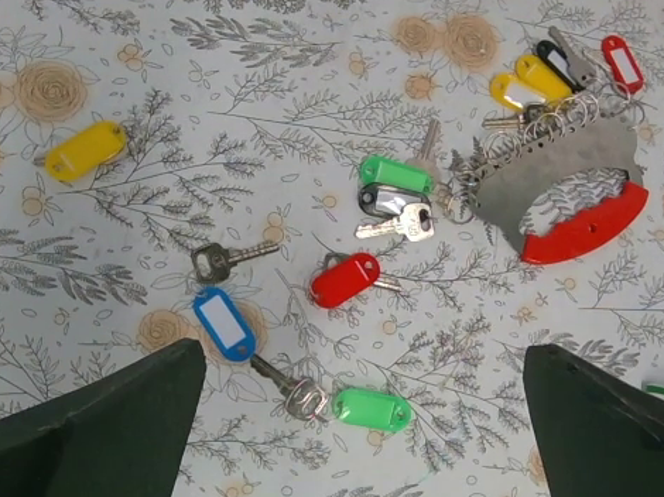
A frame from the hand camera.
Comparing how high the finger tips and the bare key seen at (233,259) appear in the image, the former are lower.
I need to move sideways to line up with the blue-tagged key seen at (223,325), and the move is 8.5 centimetres left.
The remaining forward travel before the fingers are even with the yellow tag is 18.6 centimetres.
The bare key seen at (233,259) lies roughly 20.6 centimetres from the fingertips.
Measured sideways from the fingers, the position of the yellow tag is 16.6 centimetres left.
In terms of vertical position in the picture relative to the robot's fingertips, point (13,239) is further up.
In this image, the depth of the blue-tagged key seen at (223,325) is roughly 32.3 centimetres.
